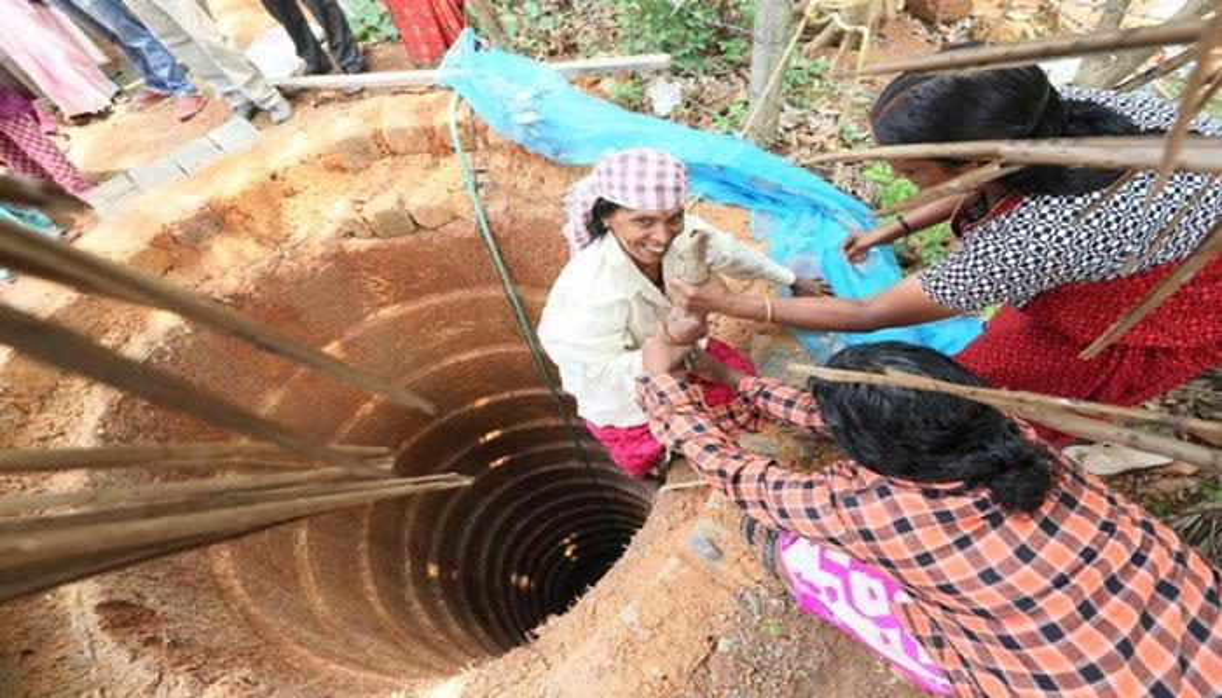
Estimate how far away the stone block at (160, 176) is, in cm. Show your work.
Edge pixels: (133, 182), (180, 164)
Actual span ~ 31.2 cm
Span in the image = sqrt((180 - 133)**2 + (182 - 164)**2) = 50 px
Focal length ~ 670 px
Distance = focal length * actual span / span in the image = 670 * 31.2 / 50 = 418.1 cm
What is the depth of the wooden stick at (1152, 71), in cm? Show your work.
Edge pixels: (1118, 89), (1195, 50)
Actual span ~ 9.9 cm
Span in the image = sqrt((1195 - 1118)**2 + (89 - 50)**2) = 86 px
Distance = focal length * actual span / span in the image = 670 * 9.9 / 86 = 77.1 cm
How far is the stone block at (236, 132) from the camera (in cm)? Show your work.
Edge pixels: (216, 146), (252, 124)
Actual span ~ 27.6 cm
Span in the image = sqrt((252 - 216)**2 + (146 - 124)**2) = 42 px
Distance = focal length * actual span / span in the image = 670 * 27.6 / 42 = 440.3 cm
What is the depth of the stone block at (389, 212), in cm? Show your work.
Edge pixels: (376, 196), (397, 236)
Actual span ~ 26.4 cm
Span in the image = sqrt((397 - 376)**2 + (236 - 196)**2) = 45 px
Distance = focal length * actual span / span in the image = 670 * 26.4 / 45 = 393.1 cm
